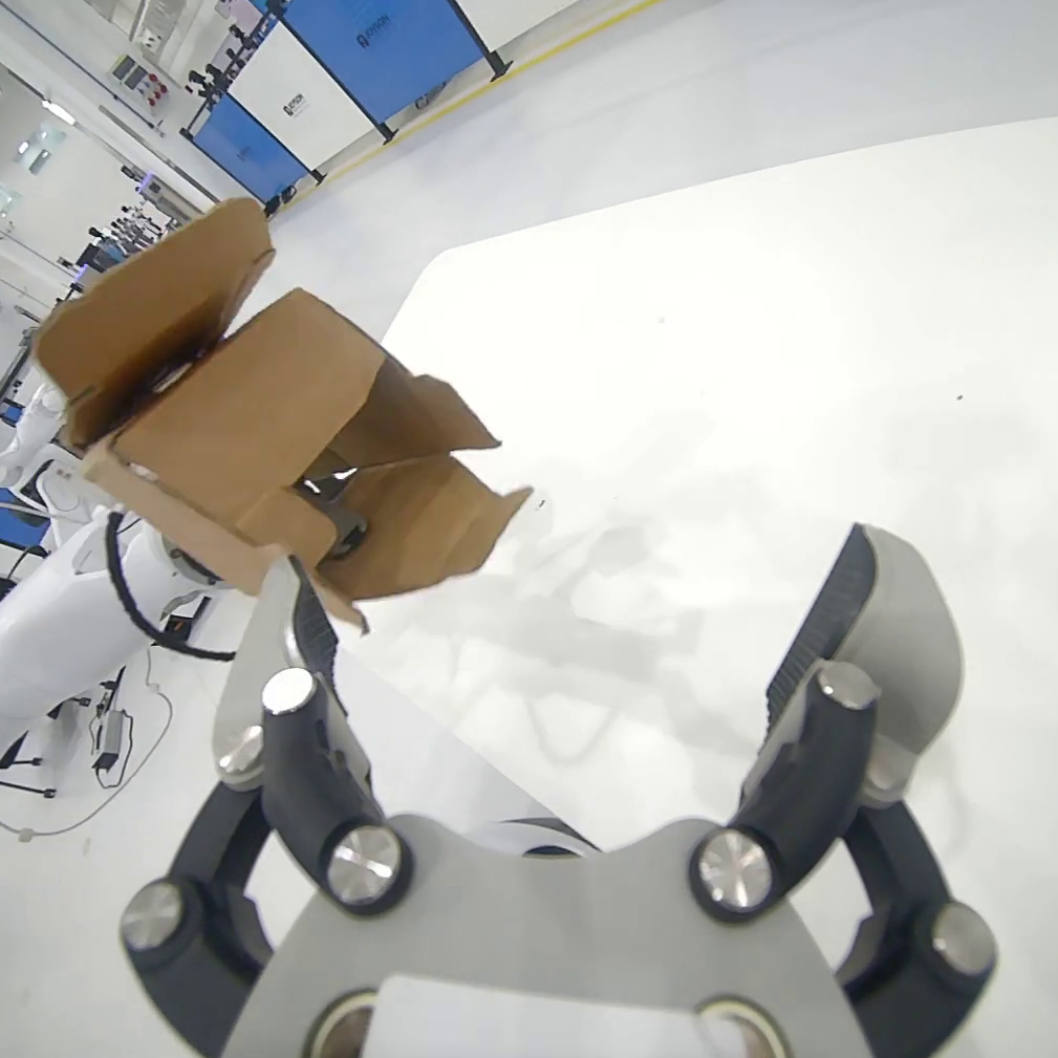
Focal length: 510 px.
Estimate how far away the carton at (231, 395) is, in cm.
13.9
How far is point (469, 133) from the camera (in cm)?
324.1
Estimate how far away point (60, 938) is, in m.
1.94
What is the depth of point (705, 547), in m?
0.35
